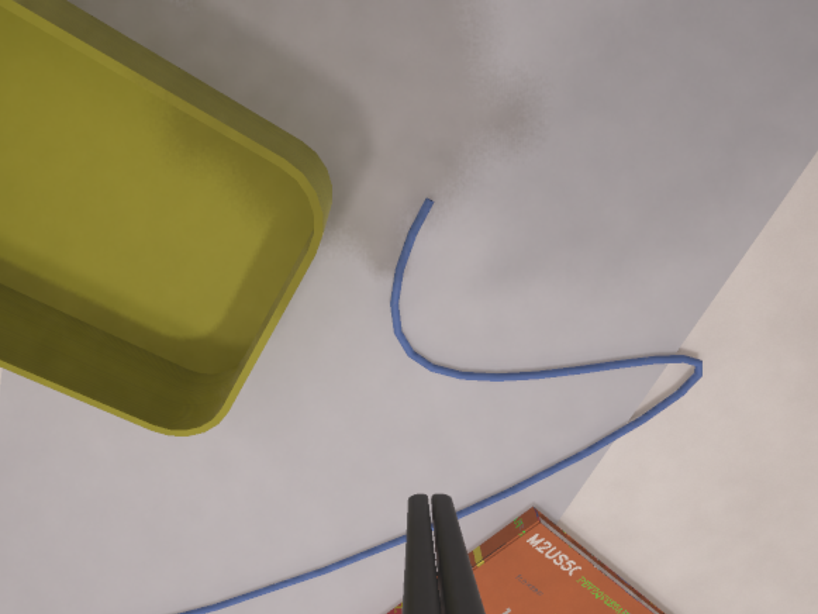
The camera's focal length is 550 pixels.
How far in front of the end effector tip, along its axis, is the tray at 111,214? Tell me briefly.
7.8 centimeters forward.
Can you confirm the jaws are lined up with point 469,540 to within 5 centimeters? (Y/N)
N
What depth does the camera see point 100,459 at? Tell me briefly.
Depth: 25.2 centimeters.
How far must I push the gripper forward so the fingertips line up with point 469,540? Tell me briefly.
9.1 centimeters along the approach axis.
The tray at 111,214 is on the left or the right of the end effector? Tell me briefly.
Looks like left.
